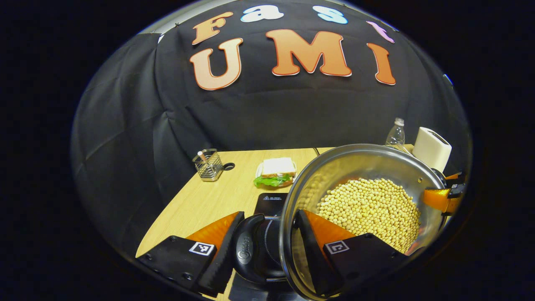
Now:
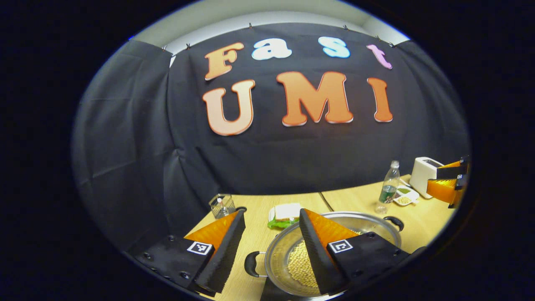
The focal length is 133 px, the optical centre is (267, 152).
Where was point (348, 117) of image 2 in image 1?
[346, 72]
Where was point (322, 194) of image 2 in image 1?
[316, 149]
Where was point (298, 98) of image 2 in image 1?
[290, 50]
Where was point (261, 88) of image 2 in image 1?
[250, 45]
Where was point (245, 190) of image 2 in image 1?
[236, 145]
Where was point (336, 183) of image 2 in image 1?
[334, 140]
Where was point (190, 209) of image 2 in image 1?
[181, 171]
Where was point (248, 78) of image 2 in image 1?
[236, 37]
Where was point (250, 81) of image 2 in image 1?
[237, 39]
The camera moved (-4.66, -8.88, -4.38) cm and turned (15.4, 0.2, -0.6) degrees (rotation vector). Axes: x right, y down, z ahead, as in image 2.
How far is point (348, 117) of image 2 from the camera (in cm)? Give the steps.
Same point in image 1: (346, 72)
Lens distortion: too large to triangulate
Estimated depth: about 55.5 cm
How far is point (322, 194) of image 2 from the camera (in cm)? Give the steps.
Same point in image 1: (316, 149)
Lens distortion: too large to triangulate
Estimated depth: about 62.2 cm
